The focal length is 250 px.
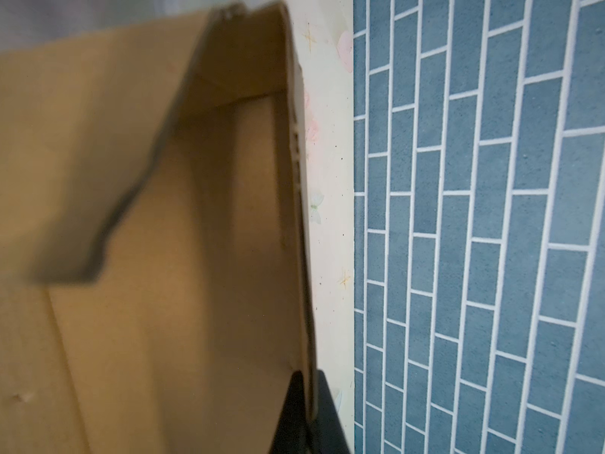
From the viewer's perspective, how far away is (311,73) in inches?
13.29

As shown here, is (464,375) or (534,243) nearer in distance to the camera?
(534,243)

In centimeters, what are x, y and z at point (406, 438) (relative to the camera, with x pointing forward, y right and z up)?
(47.9, 20.2, -38.4)

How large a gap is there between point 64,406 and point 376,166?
45.6 cm

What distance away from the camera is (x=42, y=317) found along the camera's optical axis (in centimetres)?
14.5

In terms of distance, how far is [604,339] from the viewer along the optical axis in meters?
0.299

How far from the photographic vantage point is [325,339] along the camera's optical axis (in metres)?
0.402

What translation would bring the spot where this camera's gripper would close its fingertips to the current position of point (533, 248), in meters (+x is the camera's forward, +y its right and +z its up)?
(0.240, 0.303, 0.028)

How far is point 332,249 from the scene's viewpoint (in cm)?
40.4

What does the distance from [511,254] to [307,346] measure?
1.292 ft

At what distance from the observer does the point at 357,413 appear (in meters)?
0.544

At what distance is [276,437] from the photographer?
2.51 inches

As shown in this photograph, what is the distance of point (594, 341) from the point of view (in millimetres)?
304

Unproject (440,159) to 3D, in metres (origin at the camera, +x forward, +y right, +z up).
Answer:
(0.390, 0.209, 0.095)

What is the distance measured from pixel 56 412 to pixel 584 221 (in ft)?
1.692

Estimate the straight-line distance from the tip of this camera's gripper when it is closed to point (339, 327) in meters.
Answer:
0.366

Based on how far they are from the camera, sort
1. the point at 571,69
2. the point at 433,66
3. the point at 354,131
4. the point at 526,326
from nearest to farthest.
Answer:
the point at 571,69 < the point at 526,326 < the point at 433,66 < the point at 354,131

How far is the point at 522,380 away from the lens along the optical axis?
0.354 meters

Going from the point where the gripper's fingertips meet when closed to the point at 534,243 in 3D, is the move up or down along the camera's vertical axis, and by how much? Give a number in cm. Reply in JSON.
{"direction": "up", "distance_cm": 3.4}

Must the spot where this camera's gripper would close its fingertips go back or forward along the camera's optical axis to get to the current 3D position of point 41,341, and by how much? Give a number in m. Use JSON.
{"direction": "forward", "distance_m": 0.053}

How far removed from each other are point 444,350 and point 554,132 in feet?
1.064

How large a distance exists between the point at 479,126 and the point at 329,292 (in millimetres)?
307

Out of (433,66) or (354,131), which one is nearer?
(433,66)

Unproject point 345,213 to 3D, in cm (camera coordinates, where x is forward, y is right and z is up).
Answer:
(42.7, 7.2, 2.0)

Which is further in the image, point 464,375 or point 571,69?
point 464,375

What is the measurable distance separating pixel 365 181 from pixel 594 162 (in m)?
0.282

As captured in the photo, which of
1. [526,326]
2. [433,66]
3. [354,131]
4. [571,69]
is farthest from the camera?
[354,131]
